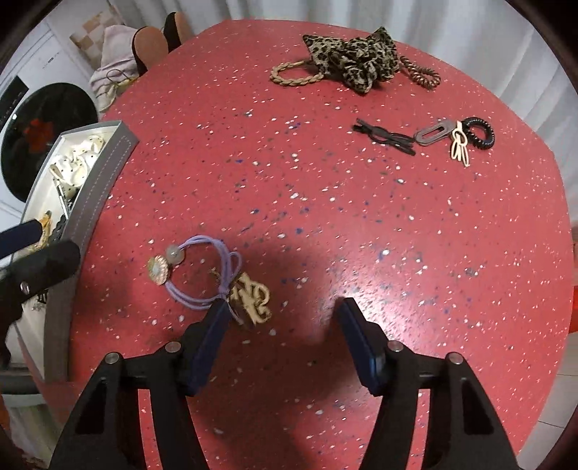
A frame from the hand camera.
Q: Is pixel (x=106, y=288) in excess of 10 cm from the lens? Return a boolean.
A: True
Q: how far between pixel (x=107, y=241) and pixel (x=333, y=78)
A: 27.1 cm
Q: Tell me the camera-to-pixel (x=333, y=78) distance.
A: 17.8 cm
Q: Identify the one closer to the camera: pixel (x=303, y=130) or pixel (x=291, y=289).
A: Pixel (x=291, y=289)
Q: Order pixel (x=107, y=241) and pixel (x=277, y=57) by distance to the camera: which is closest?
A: Pixel (x=107, y=241)
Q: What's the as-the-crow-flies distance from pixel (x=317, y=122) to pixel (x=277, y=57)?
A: 14.0 cm
